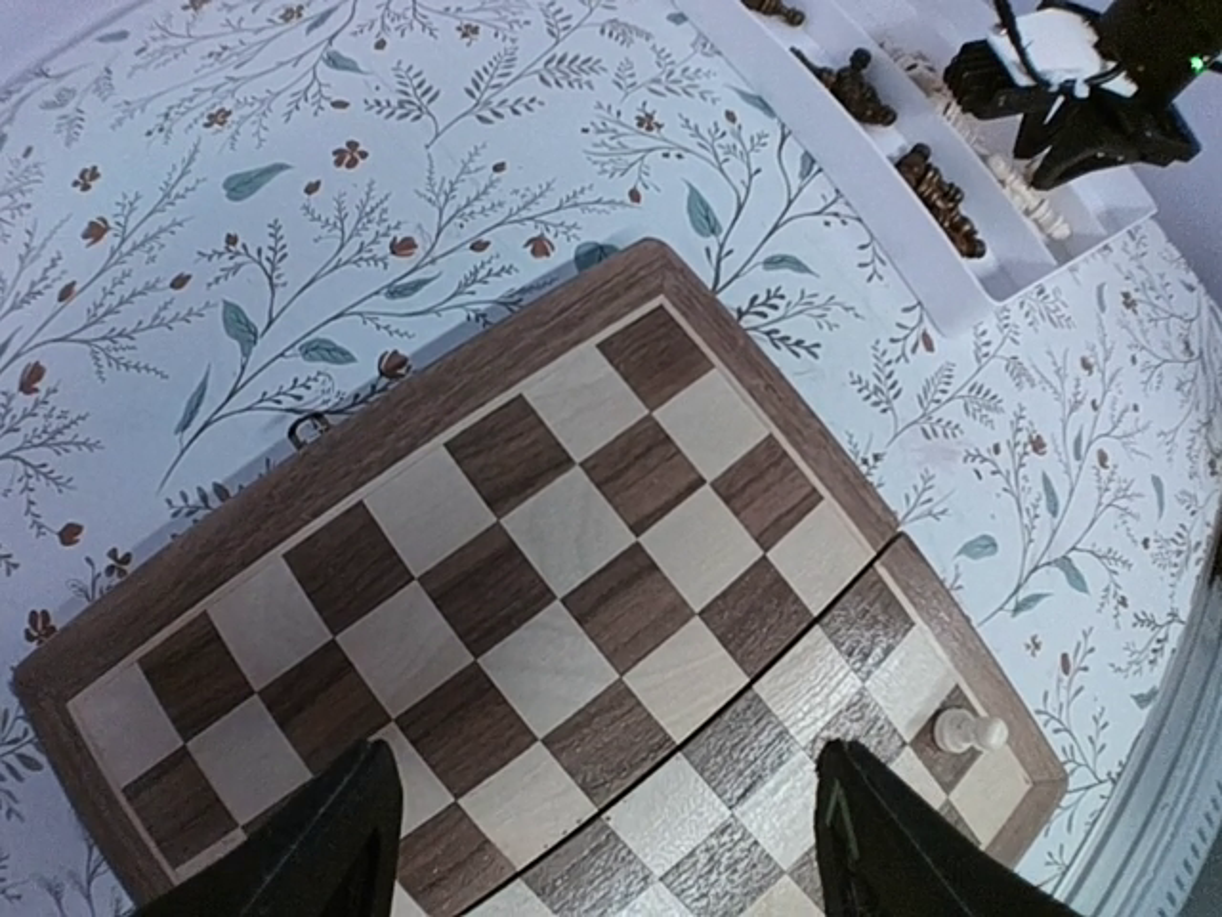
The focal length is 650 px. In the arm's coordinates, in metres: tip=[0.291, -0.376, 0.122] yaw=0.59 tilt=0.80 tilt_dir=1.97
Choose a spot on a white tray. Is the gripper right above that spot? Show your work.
White tray: pixel (957, 287)
Spot straight below the gripper: (549, 729)
Error right in the image ≈ 0.178 m
Error up in the image ≈ 0.174 m
Image right, in the arm's axes = (cos(yaw), sin(yaw)) = (cos(0.59), sin(0.59)) = (0.831, 0.556)
Image up, in the arm's axes = (-sin(yaw), cos(yaw)) = (-0.556, 0.831)
Move = error right × image right + error up × image up = 0.178 × (0.831, 0.556) + 0.174 × (-0.556, 0.831) = (0.051, 0.244) m
Goal = tip + move = (0.291, -0.376) + (0.051, 0.244) = (0.342, -0.132) m
Distance to move = √(0.051² + 0.244²) = 0.249 m
Lined up (within 0.02 m)? 0.249 ≥ 0.02, so no
